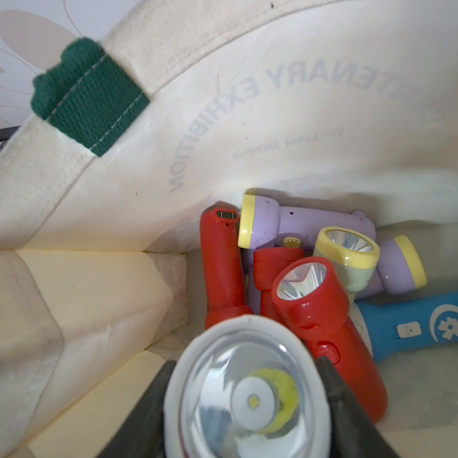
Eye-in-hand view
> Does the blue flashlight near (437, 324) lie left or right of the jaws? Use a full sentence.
For alignment with the blue flashlight near (437, 324), the direction of travel is right.
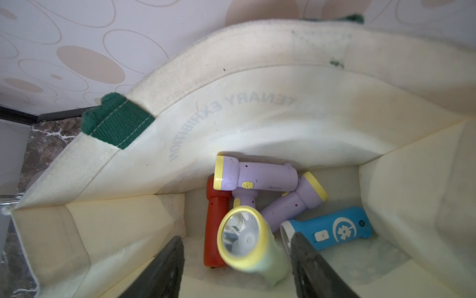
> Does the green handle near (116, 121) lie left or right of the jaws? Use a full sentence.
For alignment with the green handle near (116, 121), the direction of travel is left.
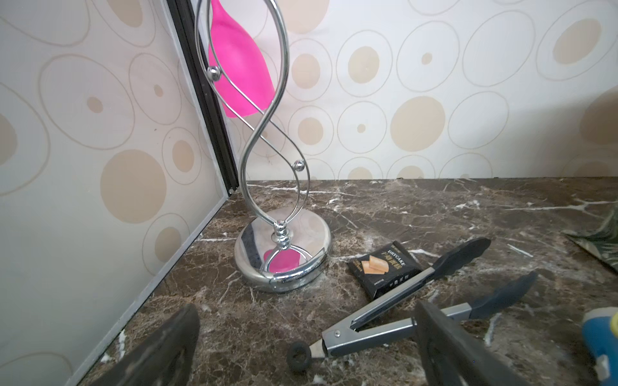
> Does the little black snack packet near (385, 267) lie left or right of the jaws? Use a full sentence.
For alignment with the little black snack packet near (385, 267), the direction of travel is right.
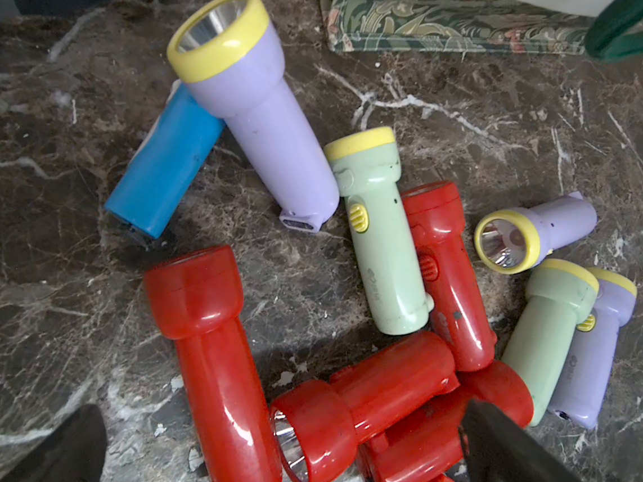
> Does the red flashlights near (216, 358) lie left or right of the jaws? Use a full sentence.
For alignment with the red flashlights near (216, 358), the direction of travel is left.
